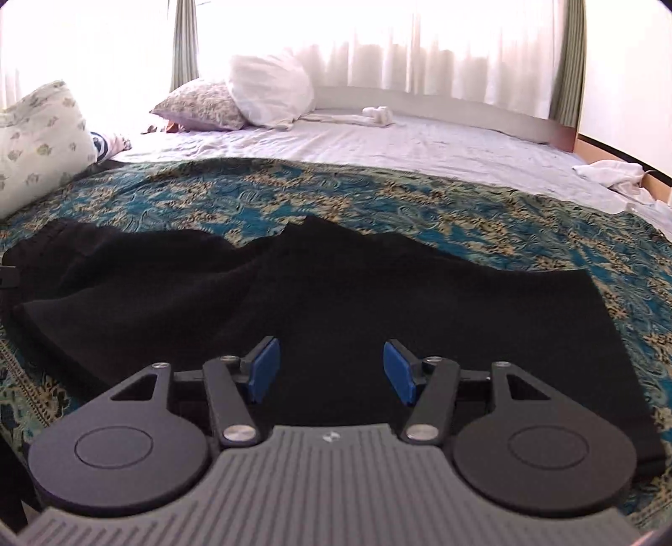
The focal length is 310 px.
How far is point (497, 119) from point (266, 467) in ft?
6.001

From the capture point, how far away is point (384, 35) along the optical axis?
51.42 inches

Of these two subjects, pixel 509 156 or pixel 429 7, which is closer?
pixel 509 156

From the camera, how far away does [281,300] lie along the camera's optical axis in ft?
0.772

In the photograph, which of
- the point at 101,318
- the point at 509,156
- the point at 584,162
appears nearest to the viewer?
the point at 101,318

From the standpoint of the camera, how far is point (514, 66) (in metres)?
1.225

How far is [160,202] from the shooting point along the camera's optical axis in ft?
1.481

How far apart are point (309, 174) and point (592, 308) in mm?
484

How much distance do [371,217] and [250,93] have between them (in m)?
0.876

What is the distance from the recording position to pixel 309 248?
282mm

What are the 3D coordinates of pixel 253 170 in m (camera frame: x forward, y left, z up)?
(0.552, 0.148, 0.177)

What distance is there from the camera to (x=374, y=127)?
1.147 metres

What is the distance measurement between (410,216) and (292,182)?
21.5 cm

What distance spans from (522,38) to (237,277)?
6.104 feet

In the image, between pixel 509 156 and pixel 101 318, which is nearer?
pixel 101 318

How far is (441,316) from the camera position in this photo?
0.769 ft

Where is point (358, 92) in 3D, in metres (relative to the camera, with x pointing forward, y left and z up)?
(1.496, -0.137, 0.926)

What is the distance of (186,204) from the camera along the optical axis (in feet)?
1.434

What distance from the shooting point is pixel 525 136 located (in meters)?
1.403

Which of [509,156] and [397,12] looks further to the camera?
[397,12]

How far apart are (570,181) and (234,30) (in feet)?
6.107

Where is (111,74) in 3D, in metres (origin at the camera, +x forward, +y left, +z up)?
(1.140, 1.197, 1.033)

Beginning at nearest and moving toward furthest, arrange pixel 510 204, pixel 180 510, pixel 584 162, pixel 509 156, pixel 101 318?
pixel 180 510
pixel 101 318
pixel 510 204
pixel 509 156
pixel 584 162
